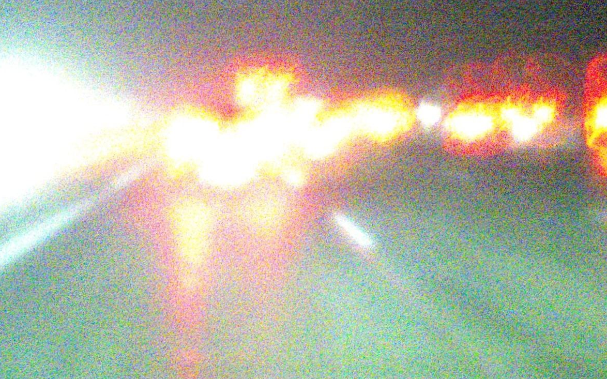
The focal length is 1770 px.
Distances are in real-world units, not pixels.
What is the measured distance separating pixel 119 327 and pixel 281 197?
670 inches

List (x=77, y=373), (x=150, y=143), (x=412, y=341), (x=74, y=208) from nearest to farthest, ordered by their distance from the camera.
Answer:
(x=77, y=373)
(x=412, y=341)
(x=74, y=208)
(x=150, y=143)

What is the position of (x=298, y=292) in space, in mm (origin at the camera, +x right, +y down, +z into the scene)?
(-42, 851, 14696)

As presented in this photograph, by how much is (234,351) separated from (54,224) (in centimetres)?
1246

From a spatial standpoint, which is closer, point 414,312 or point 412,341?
point 412,341

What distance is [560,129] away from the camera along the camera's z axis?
79892 millimetres

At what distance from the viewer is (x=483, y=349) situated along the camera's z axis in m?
11.2

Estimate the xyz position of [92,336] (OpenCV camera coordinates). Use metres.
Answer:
(-1.41, 0.98, 11.82)

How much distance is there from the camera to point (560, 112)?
79782mm

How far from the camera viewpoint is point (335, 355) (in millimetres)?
11013

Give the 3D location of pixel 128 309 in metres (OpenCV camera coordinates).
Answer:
(-1.32, 0.90, 13.33)

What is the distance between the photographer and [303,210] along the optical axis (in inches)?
1141

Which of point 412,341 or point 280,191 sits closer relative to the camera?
point 412,341

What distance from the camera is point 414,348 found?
1147cm

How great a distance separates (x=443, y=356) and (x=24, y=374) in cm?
259

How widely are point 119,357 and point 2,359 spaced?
719mm

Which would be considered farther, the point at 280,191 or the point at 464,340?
the point at 280,191

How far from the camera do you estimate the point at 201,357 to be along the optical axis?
10727 millimetres

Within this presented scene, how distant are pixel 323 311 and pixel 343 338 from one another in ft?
5.66

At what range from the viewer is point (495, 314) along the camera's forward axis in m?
13.7

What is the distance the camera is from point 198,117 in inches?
1143

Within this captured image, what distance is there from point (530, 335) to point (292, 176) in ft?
56.5

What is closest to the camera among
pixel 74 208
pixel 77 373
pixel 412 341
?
pixel 77 373
